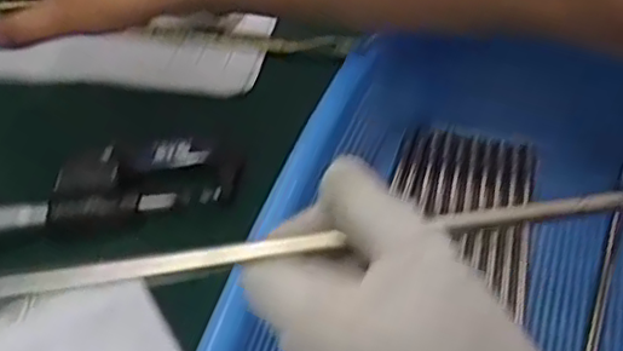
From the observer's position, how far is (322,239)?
0.860 ft

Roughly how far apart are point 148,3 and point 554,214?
237 mm

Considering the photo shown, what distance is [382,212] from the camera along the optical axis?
0.250m

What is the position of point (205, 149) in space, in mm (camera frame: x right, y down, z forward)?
(-64, -16, 454)

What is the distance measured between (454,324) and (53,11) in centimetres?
28.3

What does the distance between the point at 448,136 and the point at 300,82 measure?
0.384ft

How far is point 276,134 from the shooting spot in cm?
51.9

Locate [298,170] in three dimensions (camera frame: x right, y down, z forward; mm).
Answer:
(-8, -3, 425)

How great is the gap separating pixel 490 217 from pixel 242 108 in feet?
0.909

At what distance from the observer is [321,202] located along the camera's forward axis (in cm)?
27.0

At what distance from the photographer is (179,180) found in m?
0.456

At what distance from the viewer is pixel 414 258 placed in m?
0.234

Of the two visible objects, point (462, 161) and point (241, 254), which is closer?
point (241, 254)

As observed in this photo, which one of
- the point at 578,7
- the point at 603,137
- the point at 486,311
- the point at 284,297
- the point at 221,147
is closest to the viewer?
the point at 486,311

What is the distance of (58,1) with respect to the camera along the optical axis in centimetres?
39.5

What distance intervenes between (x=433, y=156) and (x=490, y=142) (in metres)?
0.035

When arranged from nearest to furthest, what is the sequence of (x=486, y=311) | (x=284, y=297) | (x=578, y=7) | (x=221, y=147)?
(x=486, y=311) < (x=284, y=297) < (x=578, y=7) < (x=221, y=147)

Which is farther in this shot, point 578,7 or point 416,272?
point 578,7

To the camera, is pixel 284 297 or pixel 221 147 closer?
pixel 284 297

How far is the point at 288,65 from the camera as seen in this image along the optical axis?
1.713 ft

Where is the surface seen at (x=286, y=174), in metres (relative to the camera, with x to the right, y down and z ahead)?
(-0.014, 0.000, 0.428)

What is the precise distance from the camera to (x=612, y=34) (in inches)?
12.62

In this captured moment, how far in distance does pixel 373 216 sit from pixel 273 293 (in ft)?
0.135
